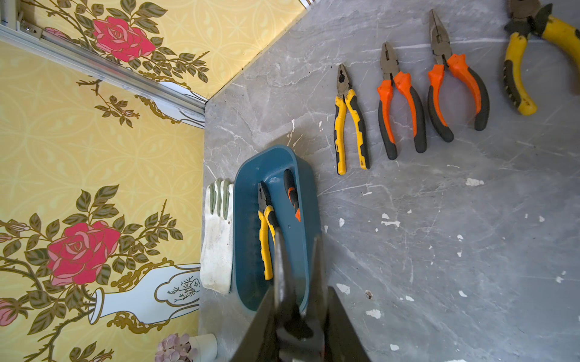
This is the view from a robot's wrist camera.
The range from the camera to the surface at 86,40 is 516 mm.
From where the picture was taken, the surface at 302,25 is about 451 mm away.
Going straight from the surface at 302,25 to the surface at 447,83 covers 334 mm.
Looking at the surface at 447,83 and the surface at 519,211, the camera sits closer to the surface at 519,211.
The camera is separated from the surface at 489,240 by 211 mm.
